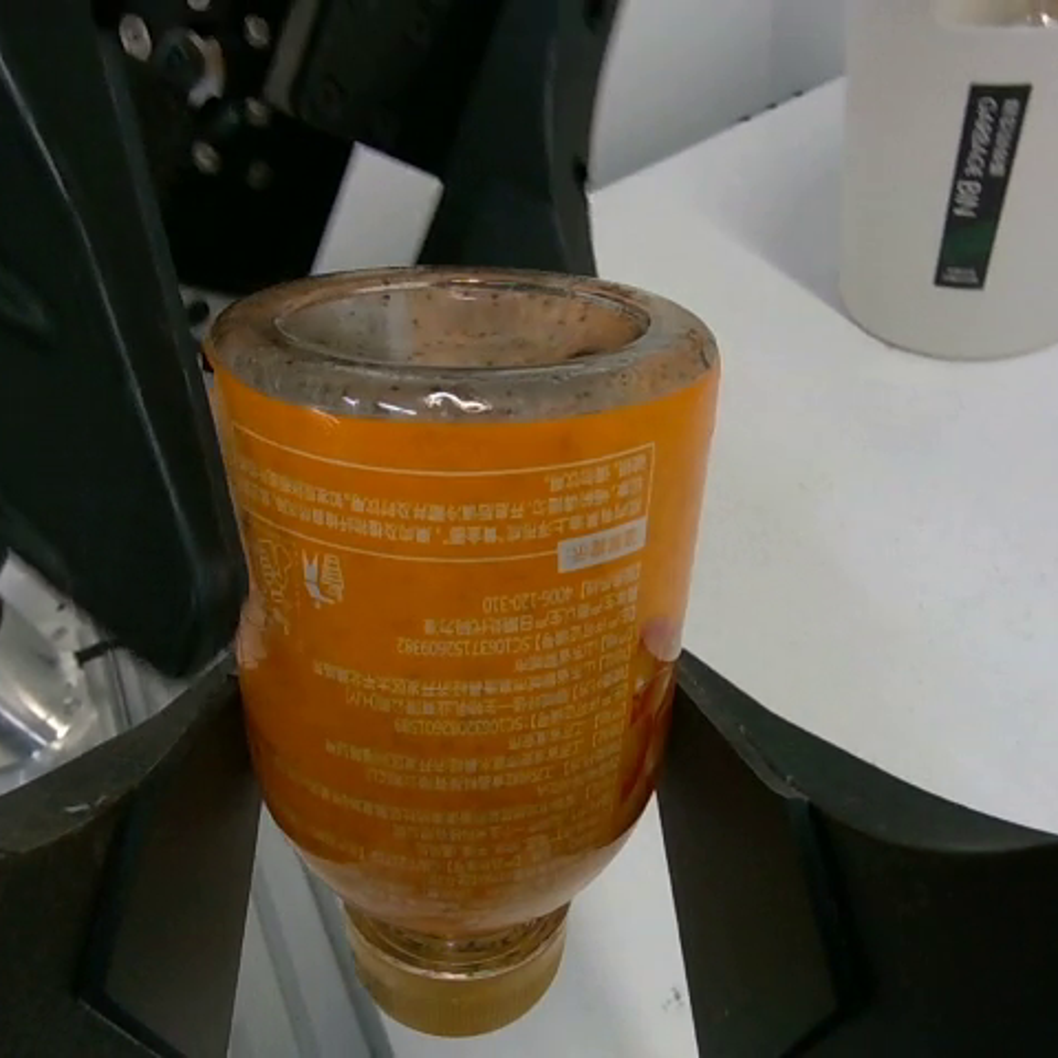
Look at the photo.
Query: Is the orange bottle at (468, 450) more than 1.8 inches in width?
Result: yes
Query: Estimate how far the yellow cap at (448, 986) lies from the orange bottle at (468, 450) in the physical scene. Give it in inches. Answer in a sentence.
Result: From the orange bottle at (468, 450) to the yellow cap at (448, 986) it is 4.1 inches.
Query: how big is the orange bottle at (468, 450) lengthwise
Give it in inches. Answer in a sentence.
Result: The physical length of the orange bottle at (468, 450) comes to roughly 5.1 inches.
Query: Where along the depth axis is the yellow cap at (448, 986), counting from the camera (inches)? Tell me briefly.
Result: The depth at the yellow cap at (448, 986) is 5.8 inches.
